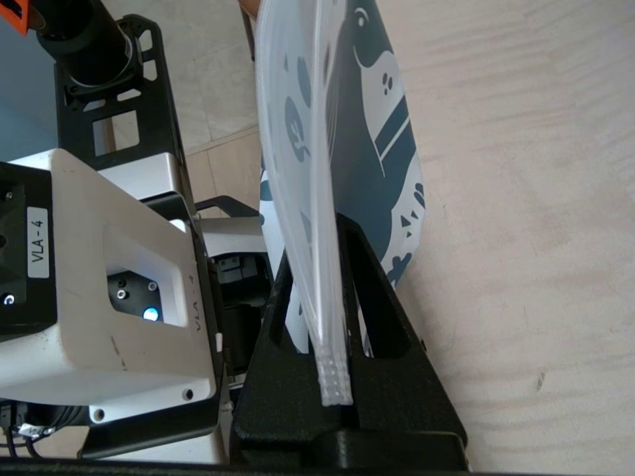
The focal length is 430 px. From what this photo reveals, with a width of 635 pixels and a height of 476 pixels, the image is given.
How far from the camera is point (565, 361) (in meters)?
0.242

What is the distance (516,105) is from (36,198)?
0.985 feet

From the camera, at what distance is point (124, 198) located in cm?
32.9

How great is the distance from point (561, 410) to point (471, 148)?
16.2 cm

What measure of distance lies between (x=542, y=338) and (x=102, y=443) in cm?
41.3

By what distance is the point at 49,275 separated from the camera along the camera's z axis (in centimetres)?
21.8

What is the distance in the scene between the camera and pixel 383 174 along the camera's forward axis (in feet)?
0.487

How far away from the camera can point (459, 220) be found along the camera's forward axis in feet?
0.900

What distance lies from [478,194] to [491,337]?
0.088 m

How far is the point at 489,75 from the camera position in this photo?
297 mm

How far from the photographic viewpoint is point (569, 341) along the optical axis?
0.801 feet

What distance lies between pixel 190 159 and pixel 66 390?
1.061 m

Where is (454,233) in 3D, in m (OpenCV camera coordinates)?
(0.085, -0.003, 0.273)

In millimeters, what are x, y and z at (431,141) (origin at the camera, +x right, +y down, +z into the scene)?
(76, -65, 292)

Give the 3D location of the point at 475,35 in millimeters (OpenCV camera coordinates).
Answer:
(111, -144, 308)

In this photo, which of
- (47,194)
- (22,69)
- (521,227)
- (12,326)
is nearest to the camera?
(12,326)

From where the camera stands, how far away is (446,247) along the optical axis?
0.272 m

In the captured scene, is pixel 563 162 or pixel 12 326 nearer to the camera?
pixel 12 326

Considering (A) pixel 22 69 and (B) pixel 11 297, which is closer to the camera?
(B) pixel 11 297

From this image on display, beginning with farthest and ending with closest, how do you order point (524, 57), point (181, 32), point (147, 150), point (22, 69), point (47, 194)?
point (181, 32) > point (22, 69) > point (147, 150) > point (524, 57) > point (47, 194)

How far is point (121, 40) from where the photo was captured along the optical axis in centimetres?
50.6

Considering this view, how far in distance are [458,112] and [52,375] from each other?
0.965ft
